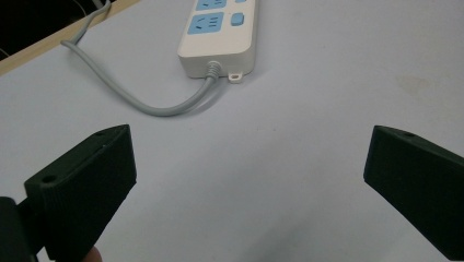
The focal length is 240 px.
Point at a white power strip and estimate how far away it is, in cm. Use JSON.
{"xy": [218, 40], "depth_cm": 22.0}
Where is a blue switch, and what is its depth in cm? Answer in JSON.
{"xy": [238, 16], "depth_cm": 23.4}
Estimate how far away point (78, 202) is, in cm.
6.3
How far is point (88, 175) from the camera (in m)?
0.067
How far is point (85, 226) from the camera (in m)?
0.066
